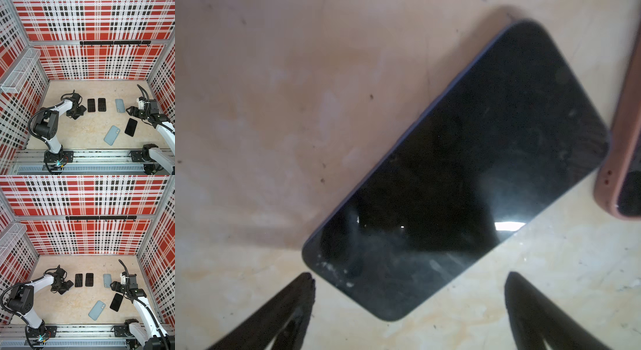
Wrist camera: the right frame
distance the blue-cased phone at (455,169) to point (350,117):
5 centimetres.
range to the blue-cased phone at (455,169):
9 centimetres.
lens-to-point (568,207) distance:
11 centimetres.
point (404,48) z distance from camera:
8 centimetres.
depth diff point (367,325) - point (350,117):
4 centimetres.
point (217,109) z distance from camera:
9 centimetres.
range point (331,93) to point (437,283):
11 centimetres.
